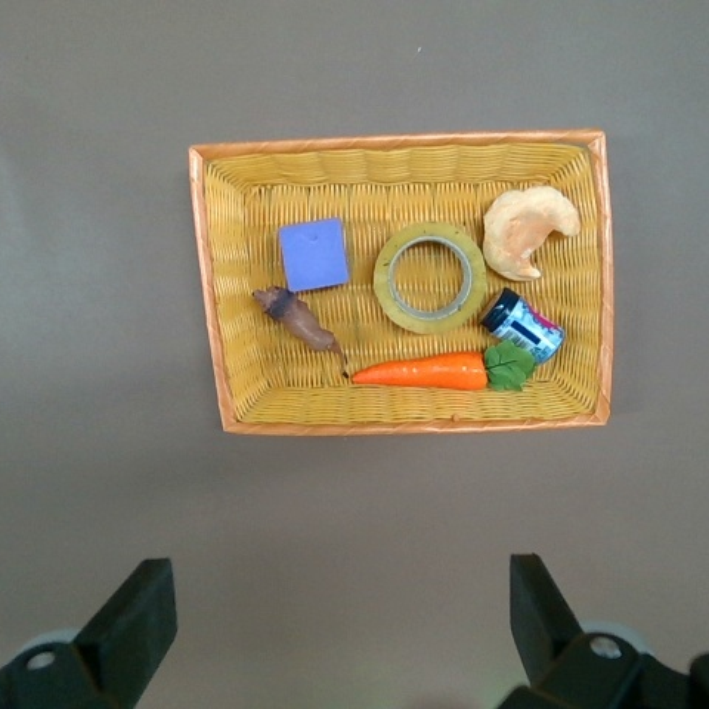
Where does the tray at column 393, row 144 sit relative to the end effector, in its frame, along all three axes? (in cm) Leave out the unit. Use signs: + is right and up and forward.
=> 2.6, 21.3, 39.2
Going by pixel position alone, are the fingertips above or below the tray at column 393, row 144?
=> below
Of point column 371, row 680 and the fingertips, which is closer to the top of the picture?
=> the fingertips
